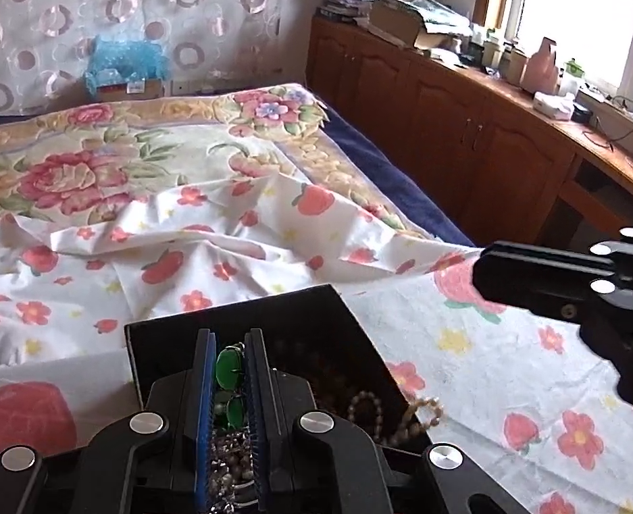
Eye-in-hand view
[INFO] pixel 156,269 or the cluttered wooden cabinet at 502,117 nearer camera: Pixel 156,269.
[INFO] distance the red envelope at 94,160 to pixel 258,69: No red envelope in this image.
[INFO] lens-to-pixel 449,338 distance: 0.32 m.
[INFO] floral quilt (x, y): 96,164
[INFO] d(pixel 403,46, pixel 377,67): 0.19 m.
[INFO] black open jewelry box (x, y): 326,319
